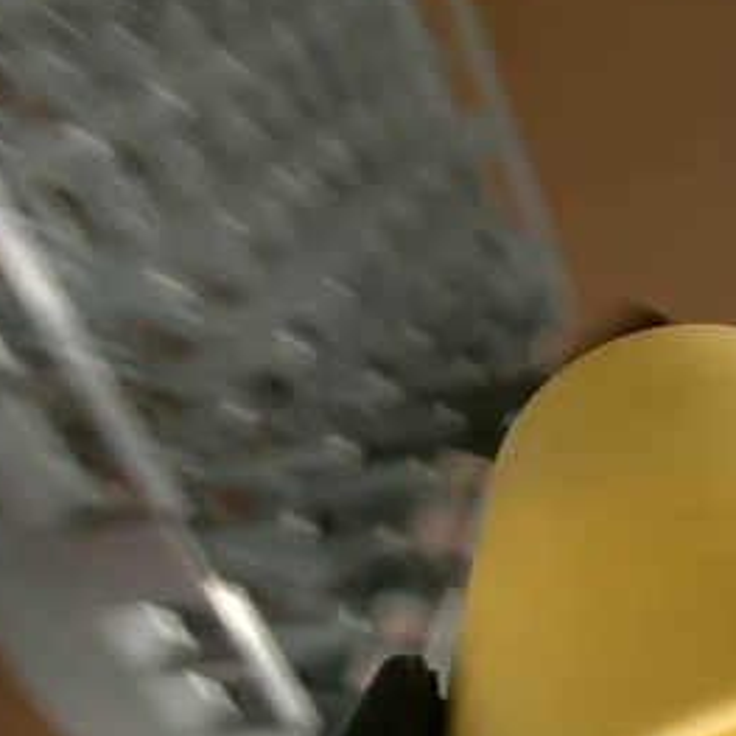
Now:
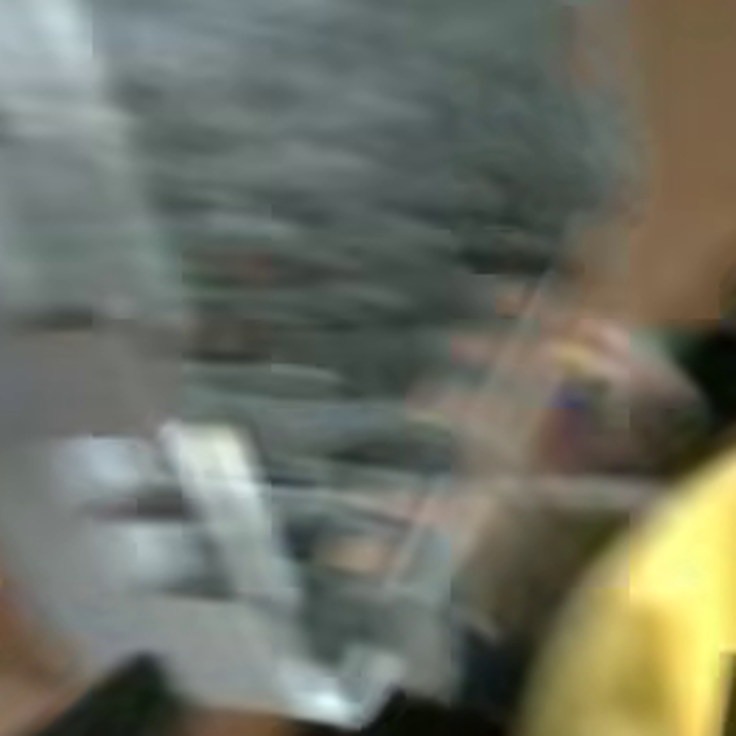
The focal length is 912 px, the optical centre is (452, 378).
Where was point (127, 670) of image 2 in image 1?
on the gripper
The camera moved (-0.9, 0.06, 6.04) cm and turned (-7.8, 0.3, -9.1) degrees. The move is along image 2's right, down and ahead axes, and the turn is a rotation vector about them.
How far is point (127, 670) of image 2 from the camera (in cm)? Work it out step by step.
In image 1: it moves with the camera, so can't triangulate
Depth ≈ 8.6 cm
